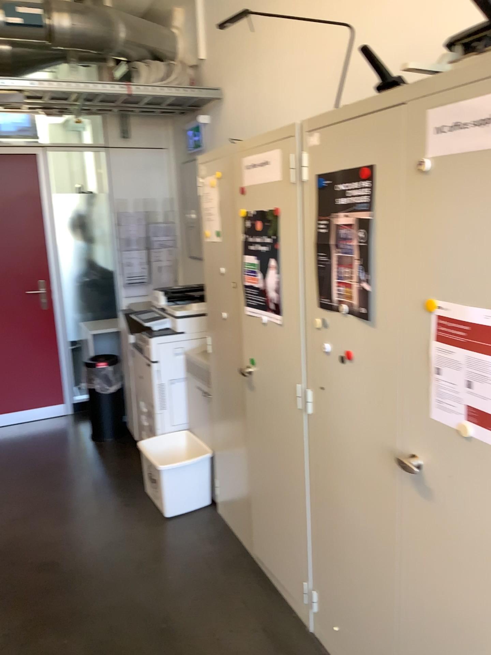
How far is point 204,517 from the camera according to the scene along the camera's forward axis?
117 inches

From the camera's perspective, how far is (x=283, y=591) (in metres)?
2.31

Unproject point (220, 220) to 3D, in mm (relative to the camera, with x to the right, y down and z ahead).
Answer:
(-116, -474, 2582)

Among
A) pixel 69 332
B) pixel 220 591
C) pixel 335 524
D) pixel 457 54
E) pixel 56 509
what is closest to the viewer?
pixel 457 54

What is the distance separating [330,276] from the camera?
175 centimetres

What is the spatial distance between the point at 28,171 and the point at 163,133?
114 centimetres

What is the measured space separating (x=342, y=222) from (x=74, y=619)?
1.90m

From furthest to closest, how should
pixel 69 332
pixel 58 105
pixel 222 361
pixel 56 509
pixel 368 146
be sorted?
pixel 69 332, pixel 58 105, pixel 56 509, pixel 222 361, pixel 368 146

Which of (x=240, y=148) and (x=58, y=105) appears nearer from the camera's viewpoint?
(x=240, y=148)

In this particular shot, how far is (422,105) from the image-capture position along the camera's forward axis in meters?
1.27

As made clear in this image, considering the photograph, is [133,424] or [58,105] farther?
[133,424]

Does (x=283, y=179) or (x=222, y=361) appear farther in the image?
(x=222, y=361)

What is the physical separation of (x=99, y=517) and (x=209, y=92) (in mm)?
2666

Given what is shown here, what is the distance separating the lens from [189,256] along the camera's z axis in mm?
4598

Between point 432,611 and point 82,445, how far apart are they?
3.00 m

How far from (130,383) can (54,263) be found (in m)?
1.19

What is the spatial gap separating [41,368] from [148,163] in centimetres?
191

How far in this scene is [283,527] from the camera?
227 centimetres

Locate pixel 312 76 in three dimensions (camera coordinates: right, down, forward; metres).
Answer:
(0.32, -1.17, 2.62)

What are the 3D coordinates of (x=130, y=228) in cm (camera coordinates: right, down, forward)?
(-95, -77, 453)

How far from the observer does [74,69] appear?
3.54 metres

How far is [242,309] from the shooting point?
2416 millimetres

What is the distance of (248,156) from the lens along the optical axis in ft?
7.13
